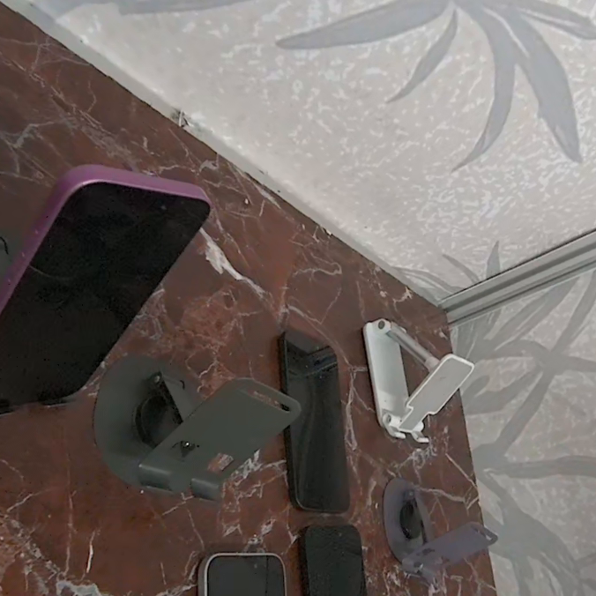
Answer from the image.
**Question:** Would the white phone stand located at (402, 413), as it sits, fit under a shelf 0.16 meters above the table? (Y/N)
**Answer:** Y.

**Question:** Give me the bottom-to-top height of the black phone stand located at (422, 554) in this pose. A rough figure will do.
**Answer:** 0.07 meters.

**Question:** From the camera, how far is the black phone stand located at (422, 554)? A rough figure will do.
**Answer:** 0.57 meters.

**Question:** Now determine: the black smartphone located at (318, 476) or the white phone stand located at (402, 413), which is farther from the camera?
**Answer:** The white phone stand.

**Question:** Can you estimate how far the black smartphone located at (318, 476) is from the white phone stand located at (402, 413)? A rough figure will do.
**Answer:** 0.15 meters.

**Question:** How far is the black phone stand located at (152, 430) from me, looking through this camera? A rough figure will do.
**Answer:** 0.37 meters.

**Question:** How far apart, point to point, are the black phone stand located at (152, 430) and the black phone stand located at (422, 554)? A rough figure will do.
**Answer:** 0.29 meters.

